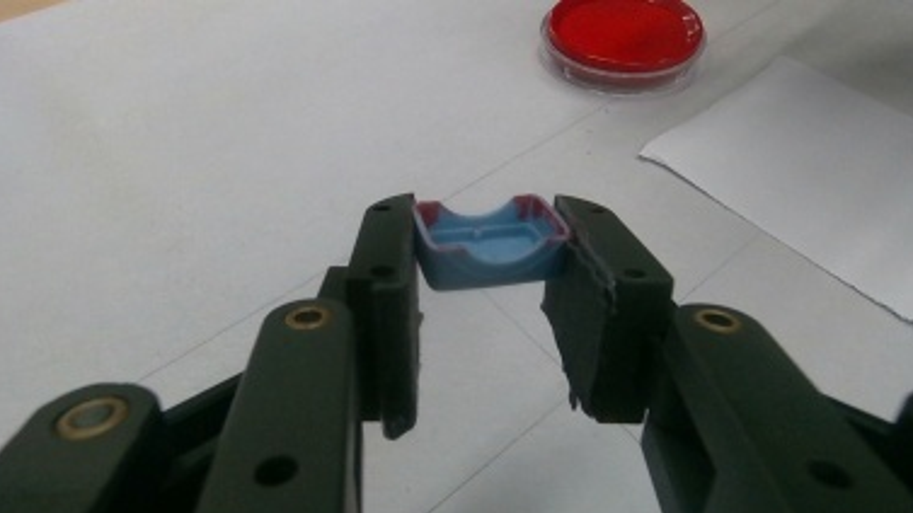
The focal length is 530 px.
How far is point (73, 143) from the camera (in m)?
0.243
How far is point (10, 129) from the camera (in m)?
0.251
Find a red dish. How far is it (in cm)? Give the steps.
Pixel: (623, 37)
Opposite edges: (548, 44), (703, 44)
Size in the image = 703 - 548 = 155 px
Real size ~ 7.3 cm
Depth = focal length * real size / size in the image = 530 * 7.3 / 155 = 25.0 cm
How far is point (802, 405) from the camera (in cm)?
6.3
